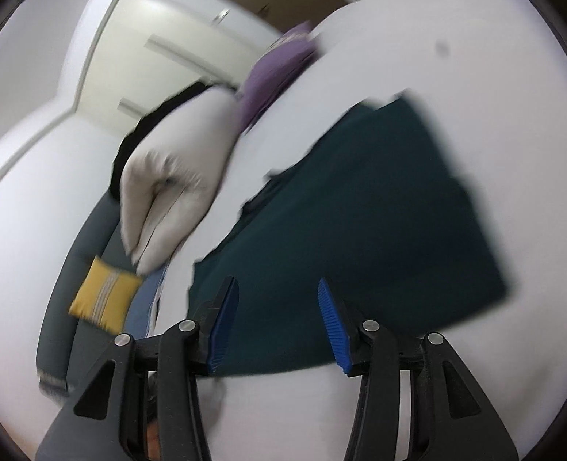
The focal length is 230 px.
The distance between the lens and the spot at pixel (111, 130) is two hundred four centimetres.
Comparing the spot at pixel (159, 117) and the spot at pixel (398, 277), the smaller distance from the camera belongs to the spot at pixel (398, 277).
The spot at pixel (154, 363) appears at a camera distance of six centimetres.
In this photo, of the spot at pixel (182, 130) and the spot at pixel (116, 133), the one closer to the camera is the spot at pixel (182, 130).
